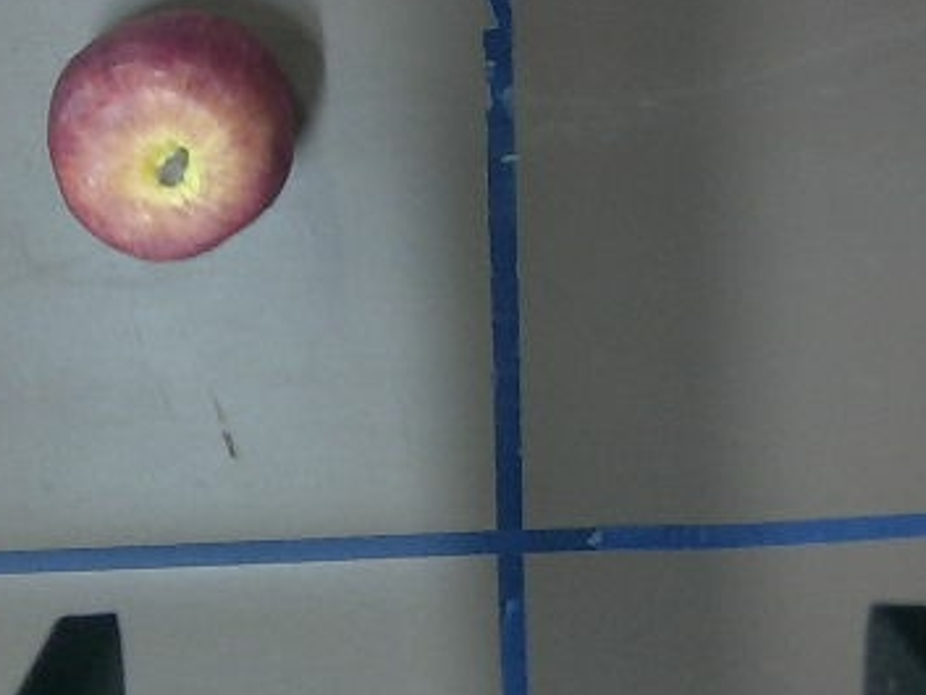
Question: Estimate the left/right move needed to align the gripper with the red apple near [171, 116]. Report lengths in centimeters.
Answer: Best guess: 7.7 cm to the left.

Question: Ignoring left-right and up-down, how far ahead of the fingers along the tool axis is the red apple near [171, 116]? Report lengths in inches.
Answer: Approx. 7.7 in.

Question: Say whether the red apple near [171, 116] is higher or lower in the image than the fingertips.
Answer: The red apple near [171, 116] is higher in the image.

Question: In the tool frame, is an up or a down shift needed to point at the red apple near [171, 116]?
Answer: Move the gripper up.

